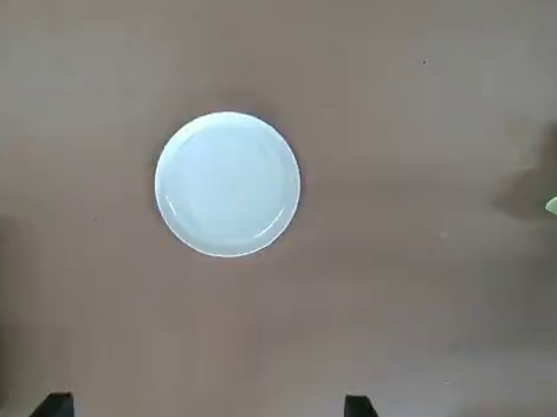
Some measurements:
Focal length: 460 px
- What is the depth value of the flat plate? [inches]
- Approximately 23.3 inches.
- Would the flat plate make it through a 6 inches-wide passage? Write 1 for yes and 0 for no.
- 0
